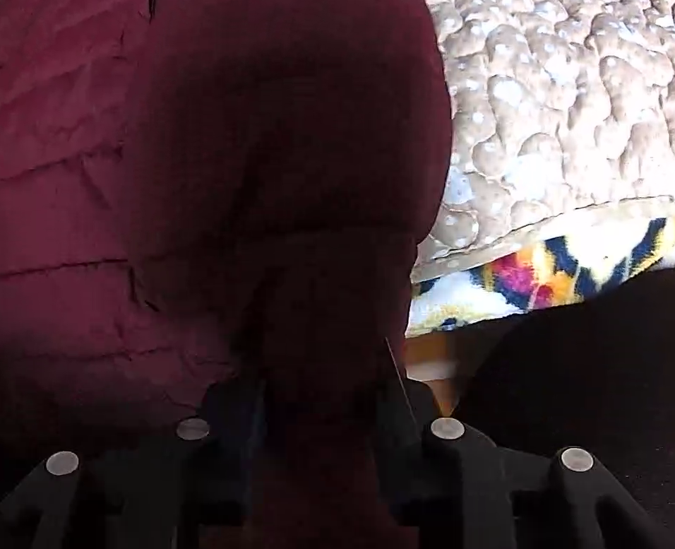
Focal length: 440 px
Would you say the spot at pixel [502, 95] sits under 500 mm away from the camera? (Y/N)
Y
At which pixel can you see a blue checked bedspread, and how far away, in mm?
I can't answer that: there isn't a blue checked bedspread in the photo.
